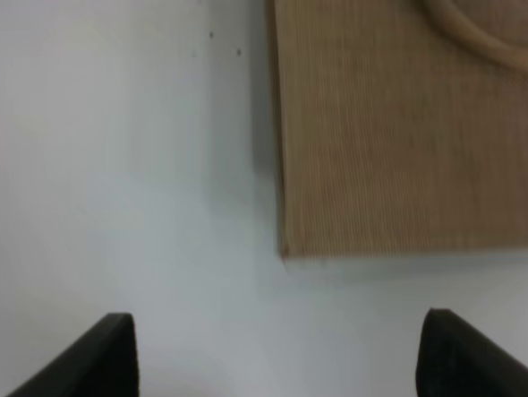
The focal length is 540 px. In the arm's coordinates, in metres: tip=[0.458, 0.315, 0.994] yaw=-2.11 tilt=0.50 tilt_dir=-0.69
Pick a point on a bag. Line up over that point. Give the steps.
Bag: pixel (402, 134)
Going straight down, the gripper lands at: (236, 293)
Error right in the image: about 0.109 m
Error up in the image: about 0.107 m
Image right, in the arm's axes = (cos(yaw), sin(yaw)) = (cos(-2.11), sin(-2.11)) = (-0.513, -0.858)
Image up, in the arm's axes = (-sin(yaw), cos(yaw)) = (0.858, -0.513)
Move = error right * image right + error up * image up = 0.109 * (-0.513, -0.858) + 0.107 * (0.858, -0.513) = (0.036, -0.148) m
Goal = tip + move = (0.458, 0.315) + (0.036, -0.148) = (0.494, 0.167) m
Distance to move = sqrt(0.036^2 + (-0.148)^2) = 0.152 m
Lined up already (within 0.02 m)? 0.152 >= 0.02, so no
